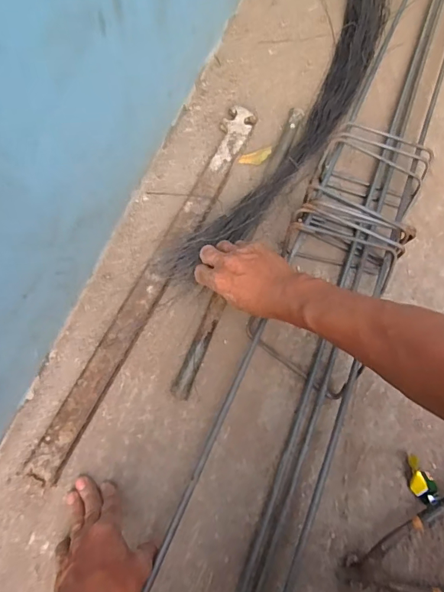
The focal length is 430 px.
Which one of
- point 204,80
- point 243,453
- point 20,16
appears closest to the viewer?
point 20,16

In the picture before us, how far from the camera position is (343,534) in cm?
48.2

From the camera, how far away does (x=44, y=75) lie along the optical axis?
374mm

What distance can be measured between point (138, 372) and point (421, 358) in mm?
348

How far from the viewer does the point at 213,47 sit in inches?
29.81

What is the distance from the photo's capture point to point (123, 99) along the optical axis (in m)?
0.52

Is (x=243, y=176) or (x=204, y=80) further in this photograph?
(x=204, y=80)

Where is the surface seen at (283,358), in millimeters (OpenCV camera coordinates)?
(82, 82, 562)

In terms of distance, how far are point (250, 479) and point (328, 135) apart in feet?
1.67

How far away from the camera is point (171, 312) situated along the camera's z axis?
1.898 feet

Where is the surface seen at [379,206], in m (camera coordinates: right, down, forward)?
(0.241, -0.136, 0.638)

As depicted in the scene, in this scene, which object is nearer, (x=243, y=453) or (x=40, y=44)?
(x=40, y=44)

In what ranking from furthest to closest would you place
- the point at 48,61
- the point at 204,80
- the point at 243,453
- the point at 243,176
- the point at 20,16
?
1. the point at 204,80
2. the point at 243,176
3. the point at 243,453
4. the point at 48,61
5. the point at 20,16

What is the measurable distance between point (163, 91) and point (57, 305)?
328 mm

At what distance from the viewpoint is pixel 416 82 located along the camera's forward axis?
0.75 metres

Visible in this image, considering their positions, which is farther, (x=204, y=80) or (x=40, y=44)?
(x=204, y=80)

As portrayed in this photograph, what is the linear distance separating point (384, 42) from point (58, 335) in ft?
2.39

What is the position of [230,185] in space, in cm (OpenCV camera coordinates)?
(1.5, -16.8, 65.3)

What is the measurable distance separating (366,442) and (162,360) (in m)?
0.28

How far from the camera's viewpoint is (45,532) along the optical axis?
1.575ft

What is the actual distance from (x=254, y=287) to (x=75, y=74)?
10.56 inches

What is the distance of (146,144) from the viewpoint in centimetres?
60.3

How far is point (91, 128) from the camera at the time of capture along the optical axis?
473 millimetres
